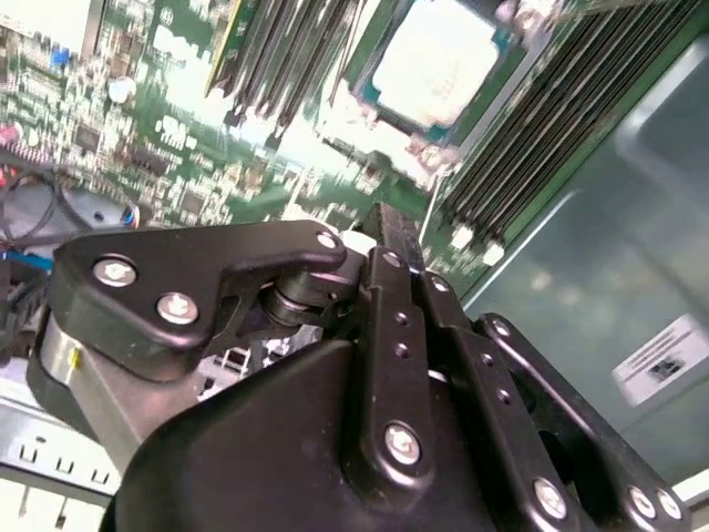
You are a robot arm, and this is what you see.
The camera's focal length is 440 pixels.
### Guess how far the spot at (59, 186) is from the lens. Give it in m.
0.231 metres

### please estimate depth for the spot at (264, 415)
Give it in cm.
6.7 centimetres

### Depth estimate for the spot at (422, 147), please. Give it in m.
0.213 metres

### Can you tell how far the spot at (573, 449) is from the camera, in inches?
3.9 inches

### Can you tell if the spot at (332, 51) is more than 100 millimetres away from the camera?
yes

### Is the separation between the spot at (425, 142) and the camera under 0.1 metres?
no

